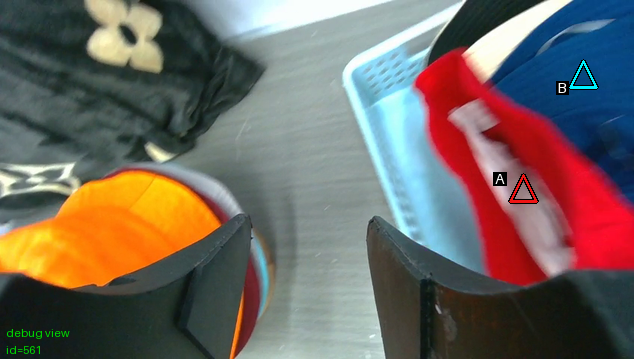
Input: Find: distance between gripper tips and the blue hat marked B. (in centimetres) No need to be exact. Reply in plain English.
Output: Straight-line range from the fingertips to the blue hat marked B: 24 centimeters.
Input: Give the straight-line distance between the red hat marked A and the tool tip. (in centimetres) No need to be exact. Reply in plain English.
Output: The red hat marked A sits 19 centimeters from the gripper's fingertips.
